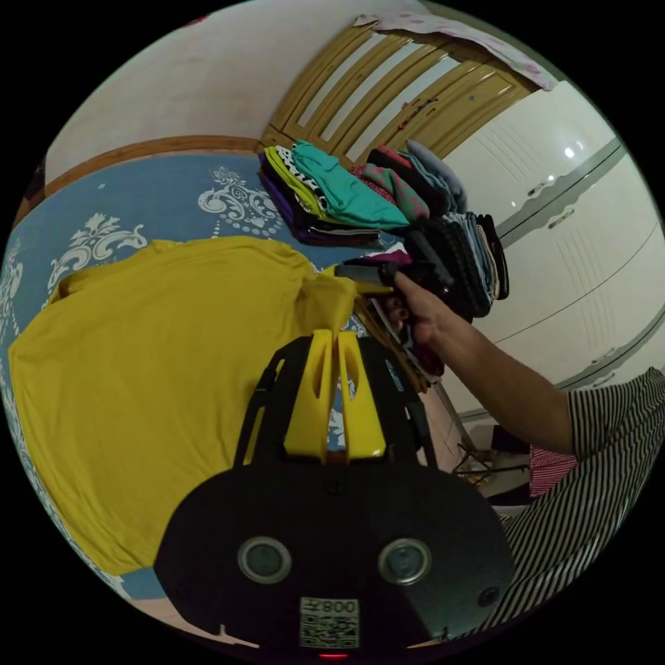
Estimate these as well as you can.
| depth to point (193, 352) (m) | 0.35 |
| depth to point (196, 388) (m) | 0.33 |
| depth to point (293, 231) (m) | 0.68 |
| depth to point (239, 373) (m) | 0.40 |
